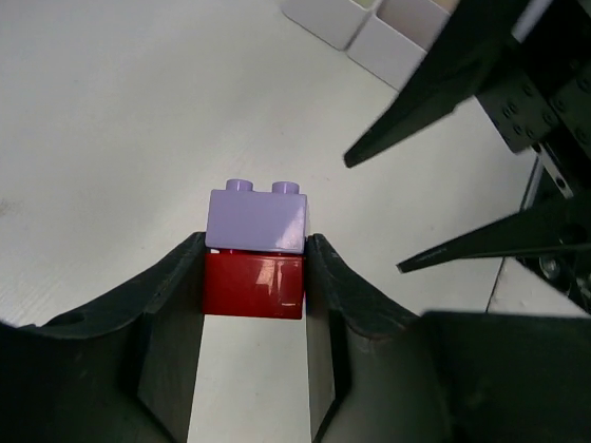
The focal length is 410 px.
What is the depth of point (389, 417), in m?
0.051
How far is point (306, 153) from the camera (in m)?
0.442
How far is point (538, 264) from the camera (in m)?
0.472
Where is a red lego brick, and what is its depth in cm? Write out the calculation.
Location: (247, 284)
Edges: (252, 315), (255, 253)
Span in the image = √((255 - 252)² + (315 - 253)²) = 62 px
Actual span ≈ 1.9 cm
Distance from the camera = focal length · actual span / span in the image = 410 · 1.9 / 62 = 12.6 cm
